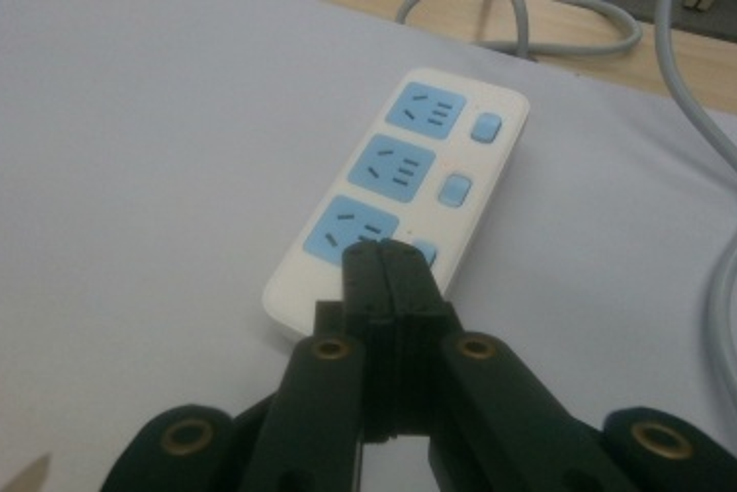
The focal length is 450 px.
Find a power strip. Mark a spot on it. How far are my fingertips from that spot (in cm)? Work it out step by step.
Where the fingertips would meet: at (374, 271), depth ~ 11.2 cm
Power strip: at (410, 191), depth ~ 20.9 cm
Ahead = object depth - fingertip depth = 20.9 - 11.2 = 9.7 cm
Right of the fingertips ~ 2.5 cm
Down from the fingertips ~ -3.2 cm
Distance = sqrt(ahead**2 + right**2 + down**2) = sqrt(9.7**2 + 2.5**2 + (-3.2)**2) = 10.5 cm
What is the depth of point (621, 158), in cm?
24.7
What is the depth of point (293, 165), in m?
0.261
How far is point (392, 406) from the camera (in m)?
0.082
